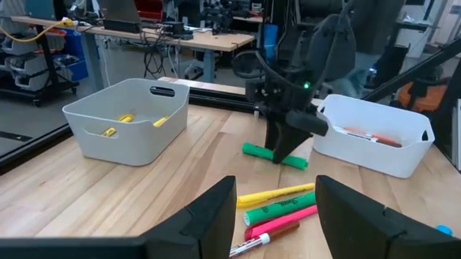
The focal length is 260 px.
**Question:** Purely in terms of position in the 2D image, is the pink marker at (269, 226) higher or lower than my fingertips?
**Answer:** lower

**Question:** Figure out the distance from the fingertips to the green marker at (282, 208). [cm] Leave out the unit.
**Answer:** 23.7

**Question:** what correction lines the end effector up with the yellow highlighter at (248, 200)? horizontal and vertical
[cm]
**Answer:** left 2.0, then down 14.1

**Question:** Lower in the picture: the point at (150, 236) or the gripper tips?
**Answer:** the point at (150, 236)

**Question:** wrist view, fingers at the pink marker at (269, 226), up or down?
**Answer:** down

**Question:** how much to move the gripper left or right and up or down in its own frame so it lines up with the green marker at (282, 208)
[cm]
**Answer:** right 2.6, then down 13.8

